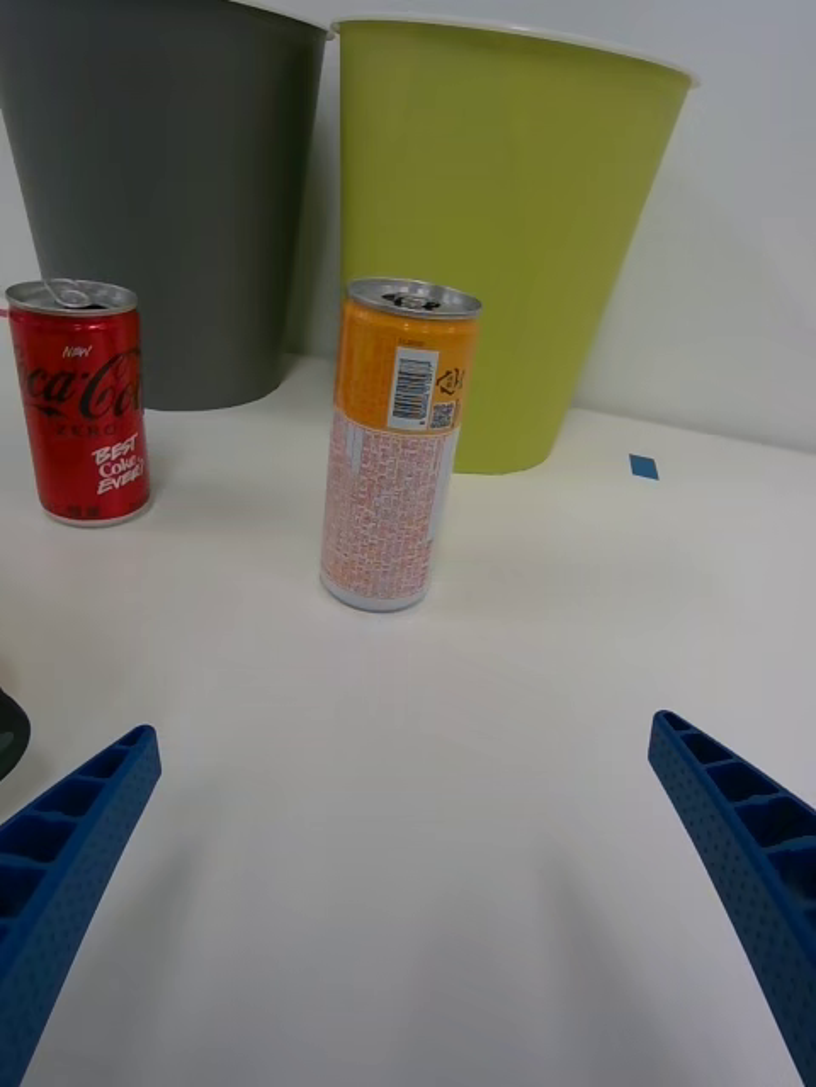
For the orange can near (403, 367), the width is 49 millimeters.
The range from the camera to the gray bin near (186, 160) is 365 millimeters.
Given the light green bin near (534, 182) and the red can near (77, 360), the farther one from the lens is the light green bin.
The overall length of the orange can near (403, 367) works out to 138 millimeters.
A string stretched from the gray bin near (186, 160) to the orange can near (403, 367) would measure 233 millimeters.
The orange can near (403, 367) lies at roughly 235 millimeters from the camera.
